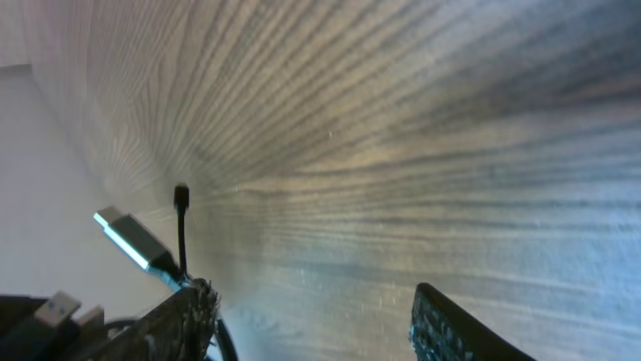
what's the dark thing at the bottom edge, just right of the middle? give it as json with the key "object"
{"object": "gripper finger"}
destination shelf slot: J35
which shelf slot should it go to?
it should go to shelf slot J35.
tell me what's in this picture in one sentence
a close view of a dark wood-grain surface, with two black gripper fingers at the bottom edge and a silver plug and black cable at the lower left.
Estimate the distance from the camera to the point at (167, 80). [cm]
27.2
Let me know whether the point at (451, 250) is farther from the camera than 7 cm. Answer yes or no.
yes
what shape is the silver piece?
it's a flat, elongated rectangle.
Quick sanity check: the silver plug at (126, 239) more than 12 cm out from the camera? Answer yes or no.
yes
